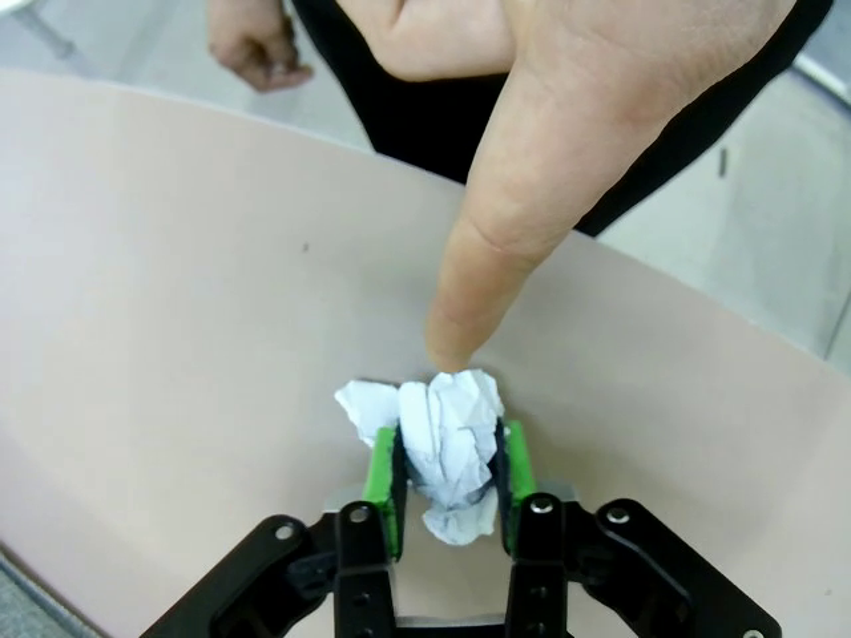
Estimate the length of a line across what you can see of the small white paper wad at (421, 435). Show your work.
Real size: about 5.1 cm
Edge pixels: (417, 382), (431, 532)
Size in pixels = sqrt((431 - 417)^2 + (532 - 382)^2) = 151 px
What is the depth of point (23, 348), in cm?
20.1
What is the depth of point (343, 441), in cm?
17.9
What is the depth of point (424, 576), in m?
0.171
